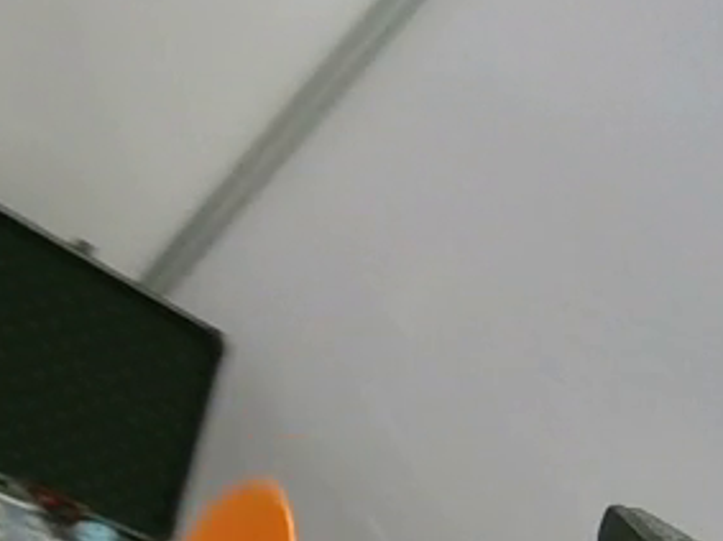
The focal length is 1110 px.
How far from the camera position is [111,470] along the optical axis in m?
0.89

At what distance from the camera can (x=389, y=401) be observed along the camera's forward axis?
3.280 feet

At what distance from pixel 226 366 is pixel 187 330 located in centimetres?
12.0

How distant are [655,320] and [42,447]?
499 mm

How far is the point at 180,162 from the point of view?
105.5 cm

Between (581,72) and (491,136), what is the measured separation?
0.09 m

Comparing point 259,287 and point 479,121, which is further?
point 259,287

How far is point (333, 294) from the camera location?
41.37 inches

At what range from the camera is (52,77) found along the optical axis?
89.0cm

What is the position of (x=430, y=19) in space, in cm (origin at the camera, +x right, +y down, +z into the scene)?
(6.1, -22.8, 105.7)

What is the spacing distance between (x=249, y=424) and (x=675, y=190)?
1.465 ft

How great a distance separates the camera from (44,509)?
82.0 centimetres

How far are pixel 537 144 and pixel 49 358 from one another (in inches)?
17.76

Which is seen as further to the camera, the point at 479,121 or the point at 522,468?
the point at 479,121

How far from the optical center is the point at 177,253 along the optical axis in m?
1.13

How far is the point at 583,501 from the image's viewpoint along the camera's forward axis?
0.89m

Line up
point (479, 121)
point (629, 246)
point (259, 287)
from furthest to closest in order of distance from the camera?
point (259, 287)
point (479, 121)
point (629, 246)

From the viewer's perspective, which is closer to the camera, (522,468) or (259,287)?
(522,468)

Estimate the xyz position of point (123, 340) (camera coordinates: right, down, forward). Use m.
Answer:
(-0.204, 0.061, 0.931)

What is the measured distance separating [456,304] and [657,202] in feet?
0.62

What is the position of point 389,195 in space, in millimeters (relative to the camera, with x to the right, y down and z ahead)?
(24, -67, 1043)

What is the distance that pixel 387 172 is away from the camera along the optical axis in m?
1.05

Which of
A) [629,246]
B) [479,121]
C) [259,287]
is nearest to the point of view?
[629,246]
